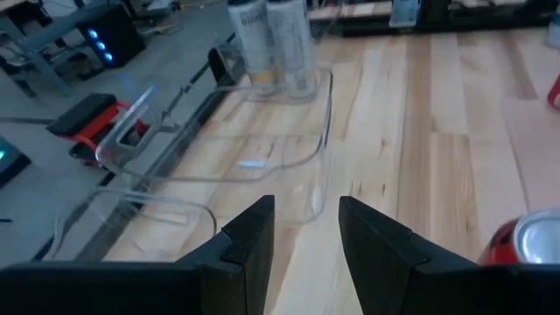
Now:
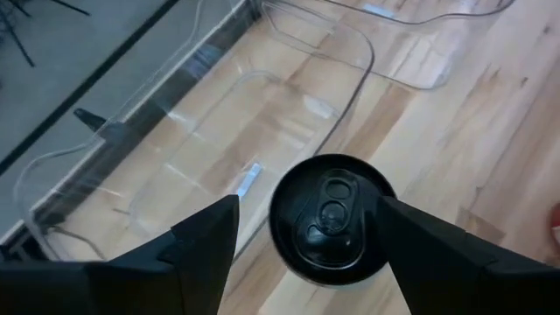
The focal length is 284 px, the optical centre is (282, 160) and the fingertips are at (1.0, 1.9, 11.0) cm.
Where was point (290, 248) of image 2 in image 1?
out of view
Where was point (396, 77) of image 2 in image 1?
[281, 218]
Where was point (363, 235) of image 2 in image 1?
out of view
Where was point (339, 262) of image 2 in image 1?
out of view
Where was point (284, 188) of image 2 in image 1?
out of view
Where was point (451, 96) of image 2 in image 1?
[331, 219]
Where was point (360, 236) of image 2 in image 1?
out of view
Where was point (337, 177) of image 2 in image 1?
out of view
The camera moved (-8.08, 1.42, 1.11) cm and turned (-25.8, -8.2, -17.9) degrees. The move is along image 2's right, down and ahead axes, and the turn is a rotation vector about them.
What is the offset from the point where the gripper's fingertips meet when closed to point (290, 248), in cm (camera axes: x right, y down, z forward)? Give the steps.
In image 1: out of view, so can't triangulate
Depth: about 12.1 cm
Right of the camera = (x - centre x) * depth / focal length = (290 - 282) * 12.1 / 284 = 0.3 cm
Down from the camera = (y - centre y) * depth / focal length = (248 - 160) * 12.1 / 284 = 3.7 cm
Offset = (right, down, depth) - fingertips = (0.3, 3.7, 12.1) - (1.0, 1.9, 11.0) = (-0.7, 1.8, 1.1) cm
Between the fingers? no
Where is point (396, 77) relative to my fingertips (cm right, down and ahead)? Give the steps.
In image 1: (281, 218)
Lens distortion: small
With the camera's turn undone = (281, 218) rotated by (25.8, 8.2, 17.9) degrees = (324, 93)
Disparity in x = 324 - 396 = -72 px
Pixels from centre = 324 - 282 = 42 px
Depth = (focal length * move right - pixels from centre * move ahead) / disparity = (284 * (-8.08) - 42 * 1.11) / (-72) = (-2294.72 - 46.62) / (-72) = -2341.34 / (-72) = 32.5 cm
Right of the camera: about 13.2 cm
Down from the camera: about -9.5 cm
Offset = (right, down, depth) - fingertips = (13.2, -9.5, 32.5) - (1.0, 1.9, 11.0) = (12.2, -11.4, 21.5) cm
Between the fingers? no
